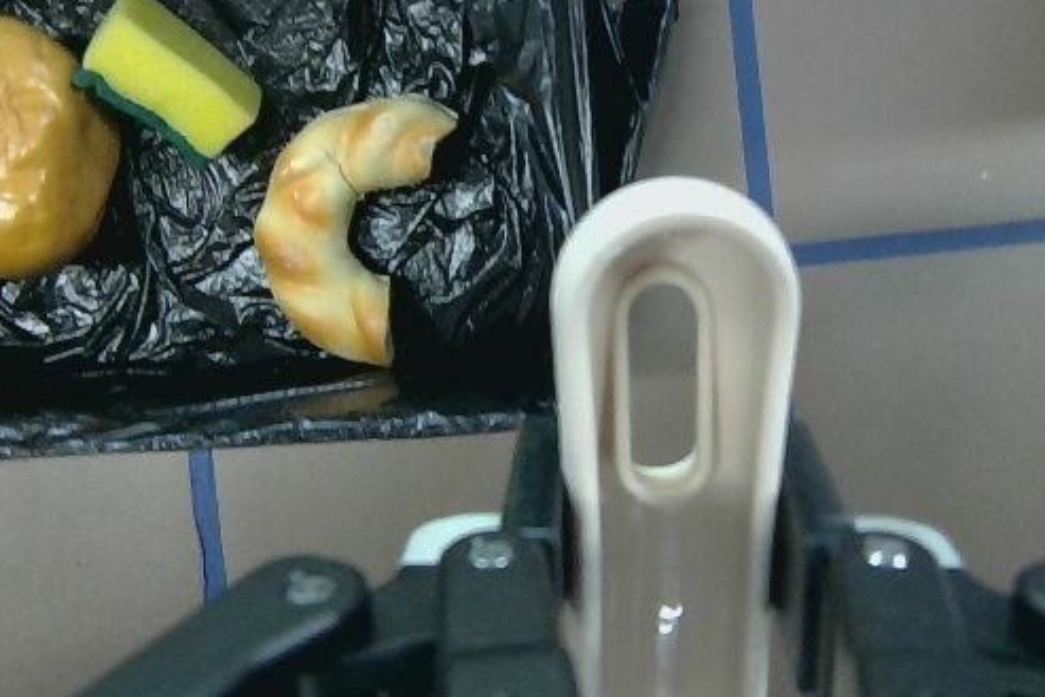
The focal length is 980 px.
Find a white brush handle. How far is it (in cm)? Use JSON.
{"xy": [666, 617], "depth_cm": 15.5}
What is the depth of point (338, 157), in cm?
37.2
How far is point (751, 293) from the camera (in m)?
0.13
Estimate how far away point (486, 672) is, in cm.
8.7
